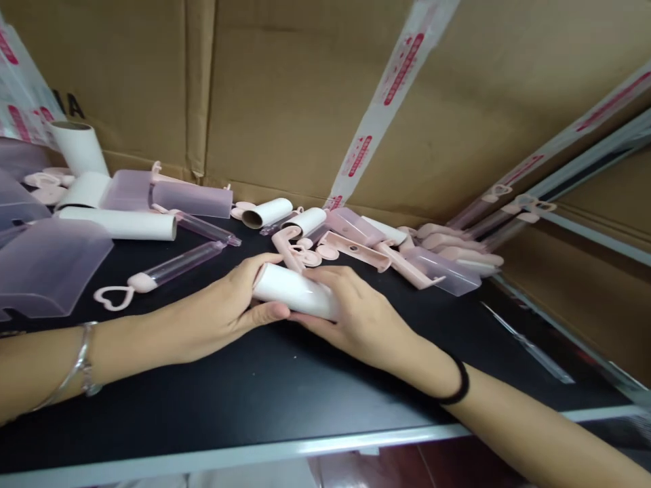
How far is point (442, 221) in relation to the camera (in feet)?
2.048

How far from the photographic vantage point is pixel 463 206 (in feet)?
1.980

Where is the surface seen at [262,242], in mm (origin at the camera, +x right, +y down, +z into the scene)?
(-124, -5, 404)

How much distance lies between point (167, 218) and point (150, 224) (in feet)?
0.070

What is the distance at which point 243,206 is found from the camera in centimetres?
40.7

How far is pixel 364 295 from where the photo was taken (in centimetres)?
20.8

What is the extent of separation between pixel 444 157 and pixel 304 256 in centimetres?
37.9

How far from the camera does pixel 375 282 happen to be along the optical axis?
1.232 ft

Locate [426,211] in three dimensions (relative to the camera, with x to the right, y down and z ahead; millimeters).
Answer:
(238, -103, 568)

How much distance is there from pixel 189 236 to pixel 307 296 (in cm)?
20.4

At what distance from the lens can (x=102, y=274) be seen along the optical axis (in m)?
0.195

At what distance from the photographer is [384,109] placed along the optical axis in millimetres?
365

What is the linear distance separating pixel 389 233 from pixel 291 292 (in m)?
0.347

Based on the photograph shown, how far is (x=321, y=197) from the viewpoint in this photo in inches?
18.73

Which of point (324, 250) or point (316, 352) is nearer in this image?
point (316, 352)

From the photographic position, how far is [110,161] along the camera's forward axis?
0.325 metres

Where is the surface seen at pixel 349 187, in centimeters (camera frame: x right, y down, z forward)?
(4.6, -15.6, 46.5)

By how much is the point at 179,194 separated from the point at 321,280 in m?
0.331

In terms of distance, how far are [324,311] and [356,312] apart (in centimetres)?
3.7
